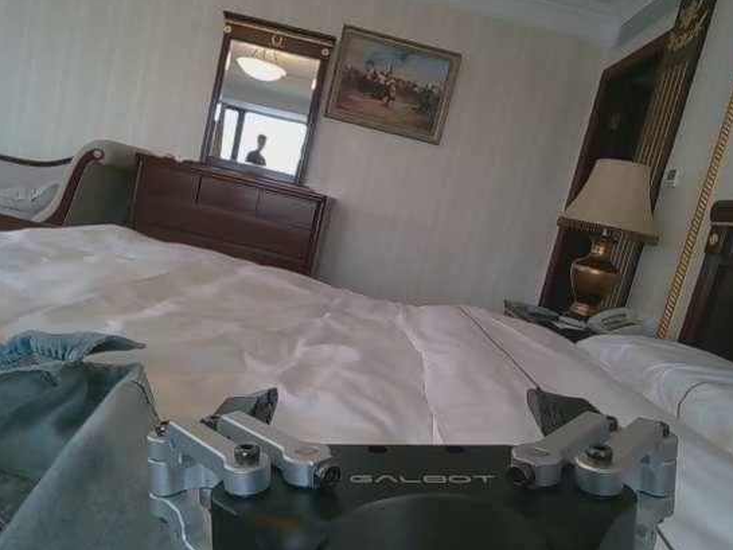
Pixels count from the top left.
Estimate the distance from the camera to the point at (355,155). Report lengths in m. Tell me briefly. The camera is 3.64 m from the point at (355,155).
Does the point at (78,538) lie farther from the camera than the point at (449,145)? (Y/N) N
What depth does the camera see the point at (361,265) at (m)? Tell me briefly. Looks like 3.74 m.
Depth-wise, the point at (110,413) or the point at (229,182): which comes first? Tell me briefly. Going with the point at (110,413).
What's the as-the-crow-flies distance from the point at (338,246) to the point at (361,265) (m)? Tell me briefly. Best guess: 0.21 m.
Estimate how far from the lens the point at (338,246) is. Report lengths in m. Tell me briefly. Looks like 3.73 m.
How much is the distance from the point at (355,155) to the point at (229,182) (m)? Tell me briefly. Best guess: 0.92 m.
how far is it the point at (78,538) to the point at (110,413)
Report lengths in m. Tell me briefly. Just about 0.11 m.
